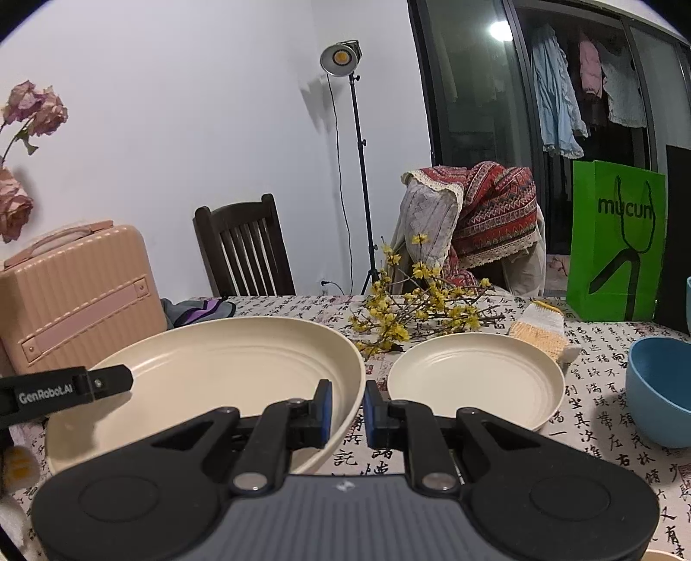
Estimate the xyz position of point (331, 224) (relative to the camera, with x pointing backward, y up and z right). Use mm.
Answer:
(-1825, 507, -89)

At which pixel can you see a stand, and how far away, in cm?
(341,58), 125.1 cm

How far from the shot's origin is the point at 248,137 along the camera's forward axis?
3.413 feet

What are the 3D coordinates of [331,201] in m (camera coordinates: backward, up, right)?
(-1.824, 0.651, -0.088)

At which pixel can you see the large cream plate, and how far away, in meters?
(207, 367), 0.208 meters

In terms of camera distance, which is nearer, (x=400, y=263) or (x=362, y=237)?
(x=400, y=263)

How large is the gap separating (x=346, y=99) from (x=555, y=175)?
1.996 meters

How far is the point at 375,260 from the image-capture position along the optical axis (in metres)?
1.817

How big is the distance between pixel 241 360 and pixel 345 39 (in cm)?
209.2

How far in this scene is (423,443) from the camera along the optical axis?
0.231 feet

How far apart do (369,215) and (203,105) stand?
42.90 inches

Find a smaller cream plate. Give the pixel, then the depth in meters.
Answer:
(475, 376), 0.363 meters

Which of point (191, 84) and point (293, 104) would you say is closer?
point (191, 84)

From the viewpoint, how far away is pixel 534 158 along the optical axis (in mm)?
1545

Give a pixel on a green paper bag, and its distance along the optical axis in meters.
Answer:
(618,242), 0.377 meters

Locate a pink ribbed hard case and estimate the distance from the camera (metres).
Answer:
(74, 298), 0.351 metres

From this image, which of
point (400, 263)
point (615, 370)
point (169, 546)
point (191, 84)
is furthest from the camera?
point (400, 263)

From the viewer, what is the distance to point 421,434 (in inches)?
2.97

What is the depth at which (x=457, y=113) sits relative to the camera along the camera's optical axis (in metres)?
1.602

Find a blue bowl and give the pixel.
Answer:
(661, 389)

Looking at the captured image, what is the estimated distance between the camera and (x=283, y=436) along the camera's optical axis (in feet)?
0.245

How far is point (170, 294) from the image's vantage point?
0.755 meters

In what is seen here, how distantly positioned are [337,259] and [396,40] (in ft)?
4.786
